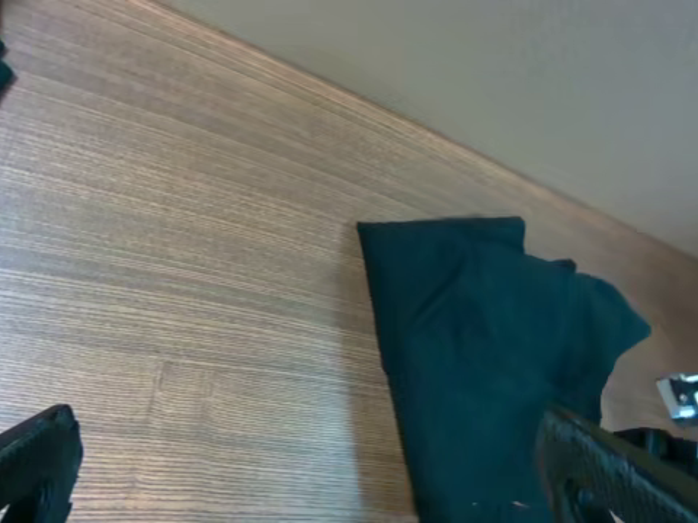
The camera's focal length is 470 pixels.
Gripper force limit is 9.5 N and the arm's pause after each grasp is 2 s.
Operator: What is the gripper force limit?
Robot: 9.5 N
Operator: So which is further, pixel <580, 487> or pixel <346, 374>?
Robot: Pixel <346, 374>.
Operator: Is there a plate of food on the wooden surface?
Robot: No, there is no plate of food on it.
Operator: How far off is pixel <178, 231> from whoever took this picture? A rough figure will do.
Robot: 343 millimetres.
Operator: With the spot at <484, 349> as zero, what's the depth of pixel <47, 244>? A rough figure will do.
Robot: -139 millimetres.
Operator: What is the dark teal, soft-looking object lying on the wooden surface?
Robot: It is a piece of folded fabric, possibly a garment.
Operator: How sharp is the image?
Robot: Slightly soft and blurry
